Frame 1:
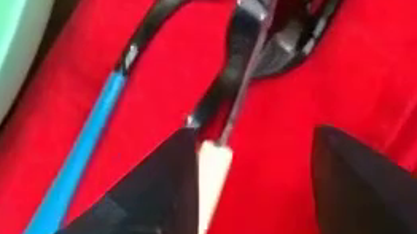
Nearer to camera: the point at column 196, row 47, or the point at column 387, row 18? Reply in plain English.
Depth-wise, of the point at column 196, row 47 and the point at column 387, row 18, the nearer is the point at column 387, row 18.
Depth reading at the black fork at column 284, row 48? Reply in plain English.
Looking through the camera, the black fork at column 284, row 48 is about 13.5 cm away.
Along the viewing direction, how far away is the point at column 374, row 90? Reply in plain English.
Relative to the camera, the point at column 374, row 90 sits at a depth of 12.5 cm.
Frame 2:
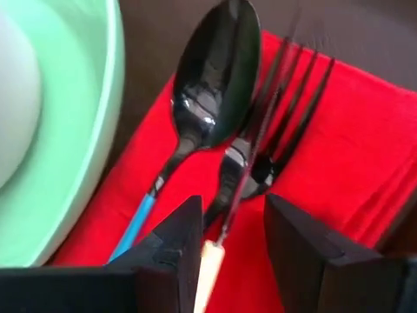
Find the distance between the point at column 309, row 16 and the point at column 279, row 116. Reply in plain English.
The distance separating the point at column 309, row 16 and the point at column 279, row 116 is roughly 5.3 cm.
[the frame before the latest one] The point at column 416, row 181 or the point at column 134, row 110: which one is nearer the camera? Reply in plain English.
Looking at the point at column 416, row 181 and the point at column 134, row 110, what sits nearer the lens is the point at column 416, row 181.
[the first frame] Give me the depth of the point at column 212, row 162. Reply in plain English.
The point at column 212, row 162 sits 14.0 cm from the camera.
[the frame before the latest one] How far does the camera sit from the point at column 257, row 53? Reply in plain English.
The range from the camera to the point at column 257, row 53 is 13.8 cm.
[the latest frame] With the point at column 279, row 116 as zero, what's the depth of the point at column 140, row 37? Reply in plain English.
The point at column 140, row 37 is farther from the camera than the point at column 279, row 116 by 4.7 cm.
